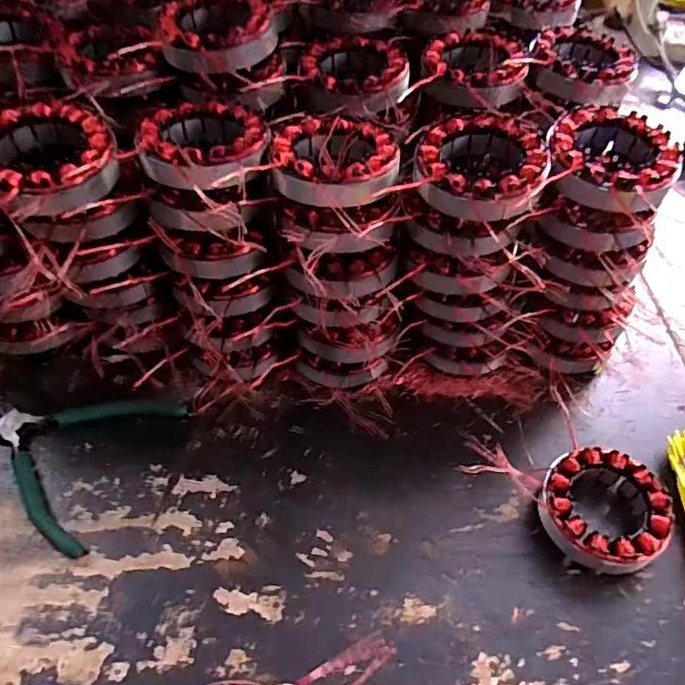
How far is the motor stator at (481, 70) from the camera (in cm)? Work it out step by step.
Endpoints: (420, 70), (529, 70)
True span ≈ 9.0 cm
Span in pixels = 529 − 420 = 109 px
Focal length ≈ 550 px
Depth = focal length × true span ÷ span in pixels = 550 × 9.0 ÷ 109 = 45.4 cm
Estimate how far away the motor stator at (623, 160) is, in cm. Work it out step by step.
Endpoints: (551, 159), (682, 159)
True span ≈ 8.9 cm
Span in pixels = 682 − 551 = 131 px
Depth = focal length × true span ÷ span in pixels = 550 × 8.9 ÷ 131 = 37.4 cm
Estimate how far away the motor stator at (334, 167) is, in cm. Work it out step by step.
Endpoints: (268, 159), (400, 159)
True span ≈ 8.9 cm
Span in pixels = 400 − 268 = 132 px
Depth = focal length × true span ÷ span in pixels = 550 × 8.9 ÷ 132 = 37.1 cm
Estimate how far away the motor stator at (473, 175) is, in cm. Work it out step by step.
Endpoints: (413, 168), (550, 168)
True span ≈ 9.2 cm
Span in pixels = 550 − 413 = 137 px
Depth = focal length × true span ÷ span in pixels = 550 × 9.2 ÷ 137 = 36.9 cm
